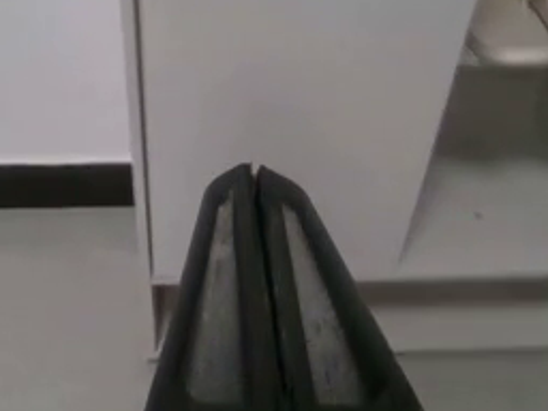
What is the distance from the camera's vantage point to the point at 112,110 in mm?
827

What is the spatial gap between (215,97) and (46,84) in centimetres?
35.7

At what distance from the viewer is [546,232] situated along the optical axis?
2.526 feet

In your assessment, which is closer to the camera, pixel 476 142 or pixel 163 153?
pixel 163 153

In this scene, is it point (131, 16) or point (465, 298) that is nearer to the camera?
point (131, 16)

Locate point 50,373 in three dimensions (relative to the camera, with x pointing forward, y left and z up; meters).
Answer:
(0.740, 0.245, -0.184)

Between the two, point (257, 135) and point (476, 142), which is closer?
point (257, 135)

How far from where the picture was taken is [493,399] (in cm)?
78.1

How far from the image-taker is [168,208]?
59.2 cm

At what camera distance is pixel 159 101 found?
519mm

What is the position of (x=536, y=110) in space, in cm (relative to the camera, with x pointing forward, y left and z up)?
(90.5, -31.8, 11.7)

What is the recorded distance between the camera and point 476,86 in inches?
34.76

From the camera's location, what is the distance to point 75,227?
2.901ft

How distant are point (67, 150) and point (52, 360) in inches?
10.47

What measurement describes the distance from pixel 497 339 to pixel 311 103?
16.41 inches

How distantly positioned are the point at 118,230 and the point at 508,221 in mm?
462

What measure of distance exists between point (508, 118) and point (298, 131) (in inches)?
16.83

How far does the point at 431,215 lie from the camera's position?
76.9 centimetres

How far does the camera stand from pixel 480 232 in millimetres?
762

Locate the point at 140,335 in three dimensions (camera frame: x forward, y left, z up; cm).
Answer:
(78.4, 15.4, -14.8)

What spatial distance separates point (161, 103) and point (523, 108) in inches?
21.54
